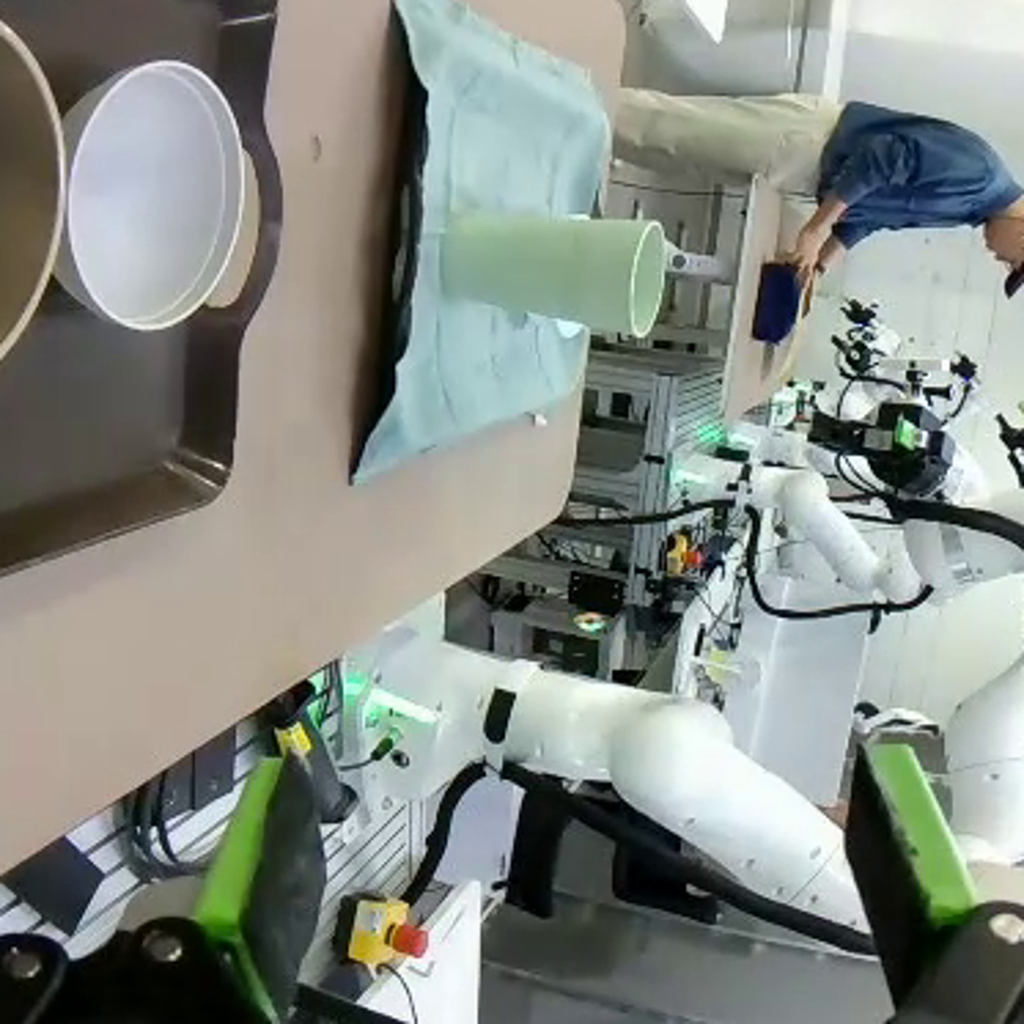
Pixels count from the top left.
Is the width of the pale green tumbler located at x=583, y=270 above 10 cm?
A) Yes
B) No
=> B)
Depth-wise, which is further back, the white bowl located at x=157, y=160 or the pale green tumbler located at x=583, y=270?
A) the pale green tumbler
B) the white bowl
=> A)
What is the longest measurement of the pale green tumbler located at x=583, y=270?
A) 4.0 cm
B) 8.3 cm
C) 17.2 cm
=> C)
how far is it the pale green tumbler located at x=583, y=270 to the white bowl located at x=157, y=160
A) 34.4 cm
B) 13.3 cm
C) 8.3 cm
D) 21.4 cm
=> A)
